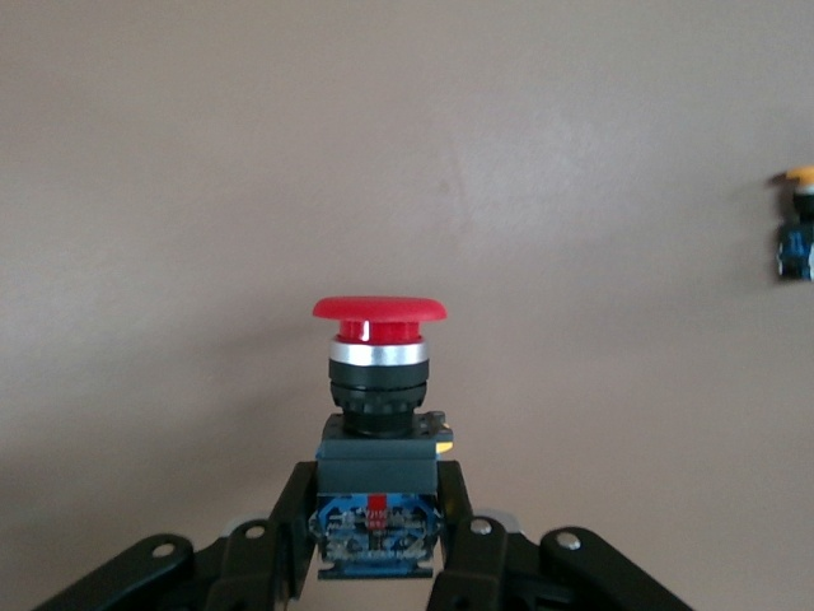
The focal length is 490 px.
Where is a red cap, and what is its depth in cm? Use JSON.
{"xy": [379, 321], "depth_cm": 13.6}
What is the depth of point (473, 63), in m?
0.333
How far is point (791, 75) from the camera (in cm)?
34.2
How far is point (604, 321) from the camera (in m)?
0.357
